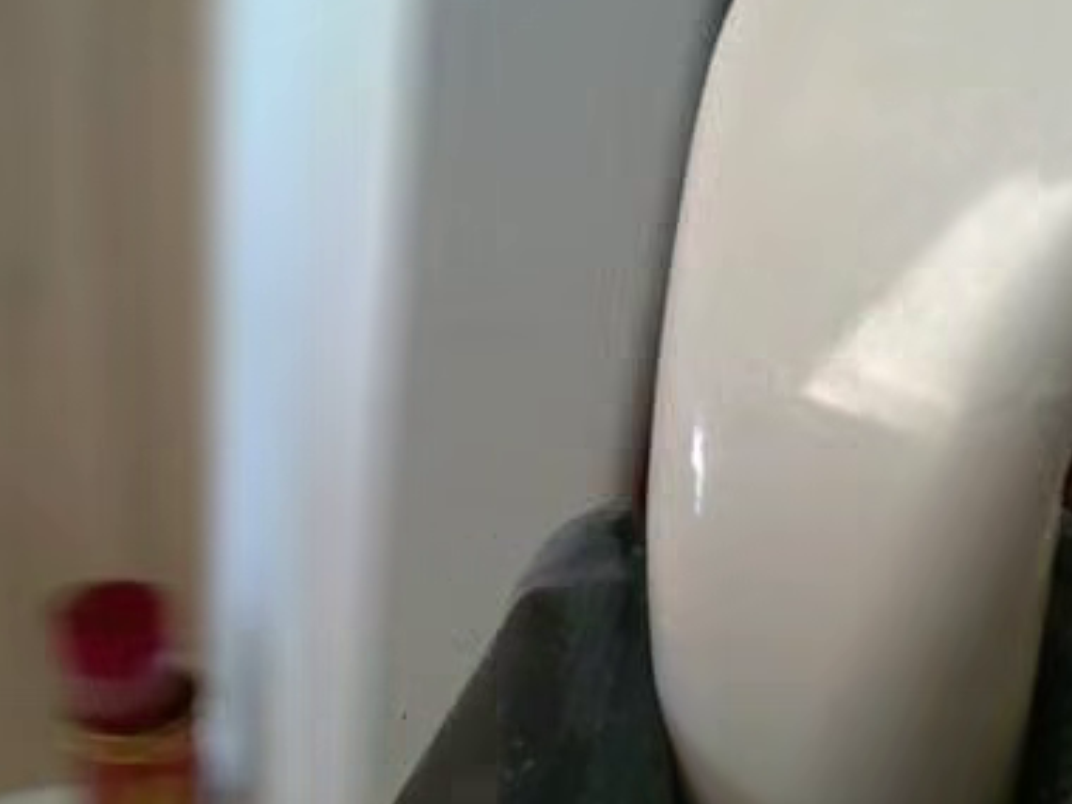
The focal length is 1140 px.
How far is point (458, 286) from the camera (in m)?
0.522
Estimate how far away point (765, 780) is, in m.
0.061
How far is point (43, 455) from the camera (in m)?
0.915
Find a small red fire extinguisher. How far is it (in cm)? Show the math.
Location: (128, 695)
Edge pixels: (78, 770), (193, 755)
Apparent size = √((193 − 78)² + (770 − 755)²) = 116 px
Actual size ≈ 8.5 cm
Depth = focal length × actual size / apparent size = 1140 × 8.5 / 116 = 83.5 cm
